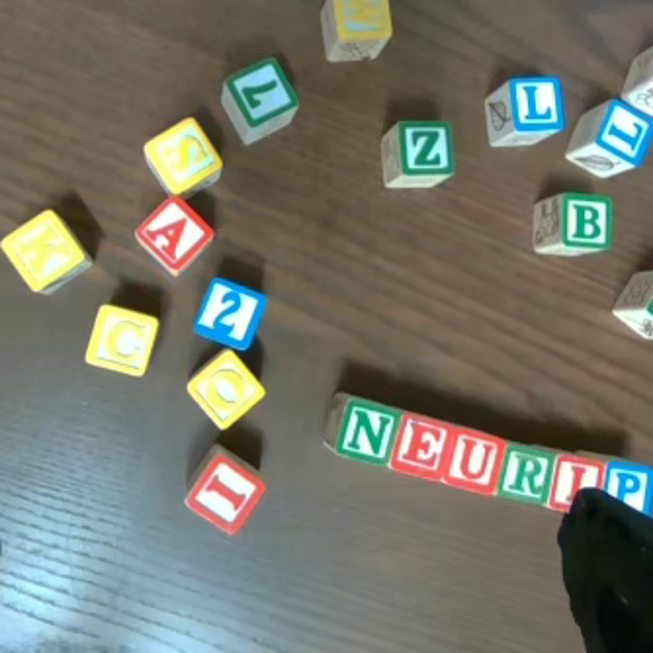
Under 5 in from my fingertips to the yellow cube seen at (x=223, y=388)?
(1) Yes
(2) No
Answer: 2
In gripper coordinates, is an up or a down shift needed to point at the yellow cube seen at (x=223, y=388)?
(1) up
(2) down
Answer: 2
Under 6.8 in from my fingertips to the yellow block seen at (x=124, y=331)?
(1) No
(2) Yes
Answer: 1
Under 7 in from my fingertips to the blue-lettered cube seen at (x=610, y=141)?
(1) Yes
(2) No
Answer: 2
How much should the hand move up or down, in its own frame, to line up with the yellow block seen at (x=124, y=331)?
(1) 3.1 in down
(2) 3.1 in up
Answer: 1
